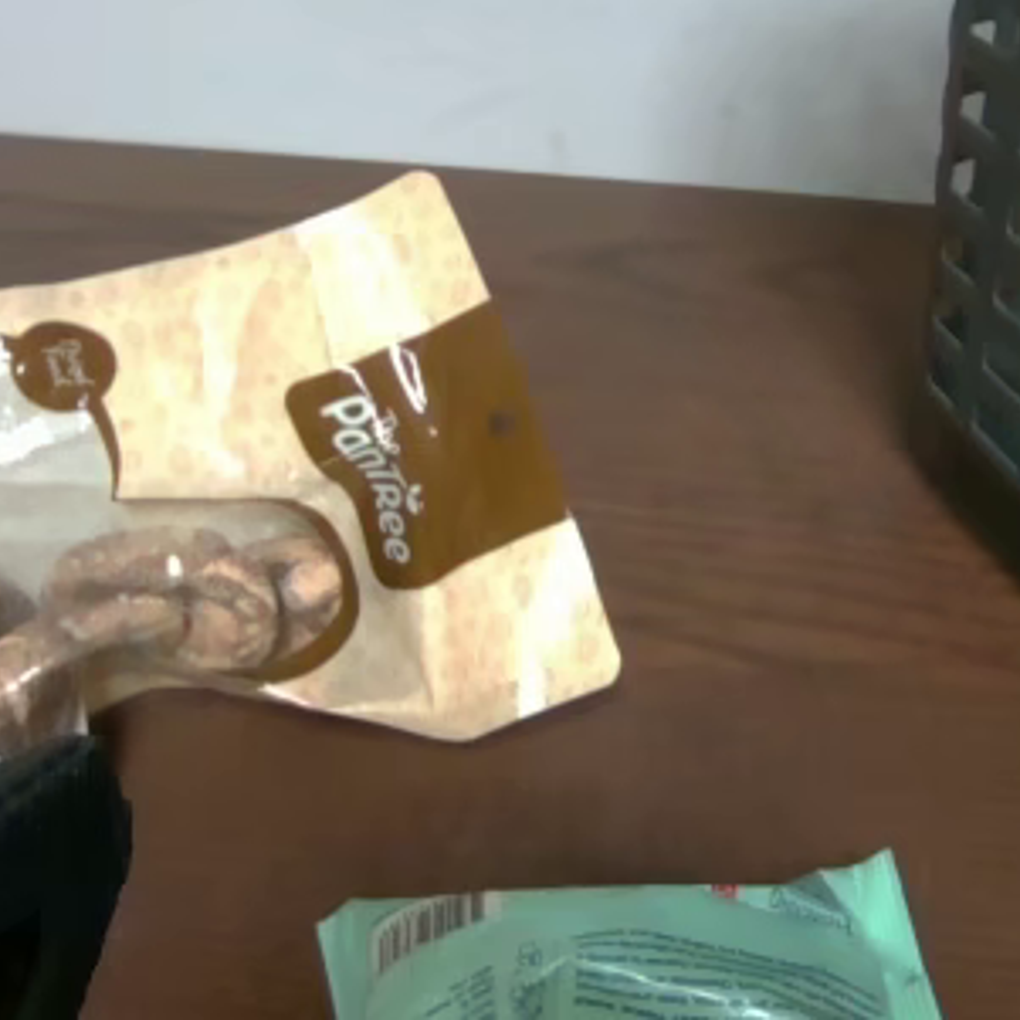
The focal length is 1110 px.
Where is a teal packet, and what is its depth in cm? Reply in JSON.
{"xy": [655, 950], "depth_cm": 19.4}
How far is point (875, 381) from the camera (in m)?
0.447
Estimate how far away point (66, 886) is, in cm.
8.7
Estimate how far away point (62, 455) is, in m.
0.275
